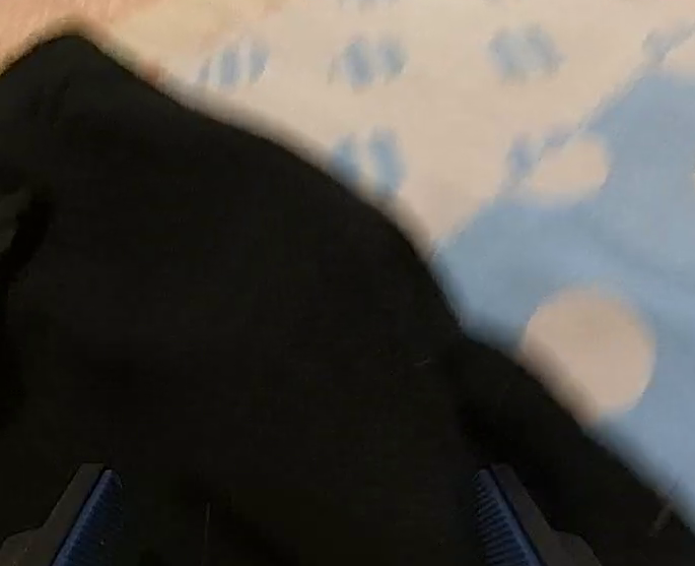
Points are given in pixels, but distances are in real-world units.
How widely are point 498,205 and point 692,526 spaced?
0.102m

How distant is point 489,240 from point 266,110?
0.111 metres

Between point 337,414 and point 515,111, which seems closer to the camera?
point 337,414

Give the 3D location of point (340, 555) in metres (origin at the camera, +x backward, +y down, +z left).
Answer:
(-0.120, 0.056, 0.001)

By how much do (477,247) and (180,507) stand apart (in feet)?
0.337

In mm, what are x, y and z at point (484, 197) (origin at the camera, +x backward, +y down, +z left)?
(-179, -25, -40)

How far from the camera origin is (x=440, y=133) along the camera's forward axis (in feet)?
0.657

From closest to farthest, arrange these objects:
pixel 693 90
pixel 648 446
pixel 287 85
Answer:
pixel 648 446 < pixel 693 90 < pixel 287 85

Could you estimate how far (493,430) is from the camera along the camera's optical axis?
0.433 feet

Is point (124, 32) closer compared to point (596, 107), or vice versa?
point (596, 107)

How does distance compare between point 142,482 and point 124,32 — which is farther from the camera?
point 124,32

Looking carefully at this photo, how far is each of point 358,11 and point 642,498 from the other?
0.226 metres

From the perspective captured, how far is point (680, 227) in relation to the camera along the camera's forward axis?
154 millimetres

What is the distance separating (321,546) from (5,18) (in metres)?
0.470

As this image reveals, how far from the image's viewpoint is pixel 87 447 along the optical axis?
146 millimetres

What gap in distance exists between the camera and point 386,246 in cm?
16.3

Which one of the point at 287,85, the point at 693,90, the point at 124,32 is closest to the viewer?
the point at 693,90

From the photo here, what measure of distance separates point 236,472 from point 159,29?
0.832ft

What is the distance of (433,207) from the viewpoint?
183mm

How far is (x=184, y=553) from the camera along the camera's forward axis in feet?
0.422

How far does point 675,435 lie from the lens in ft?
0.407

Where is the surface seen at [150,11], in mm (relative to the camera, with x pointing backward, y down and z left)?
(-317, -155, 108)

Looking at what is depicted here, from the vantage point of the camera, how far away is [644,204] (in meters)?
0.161
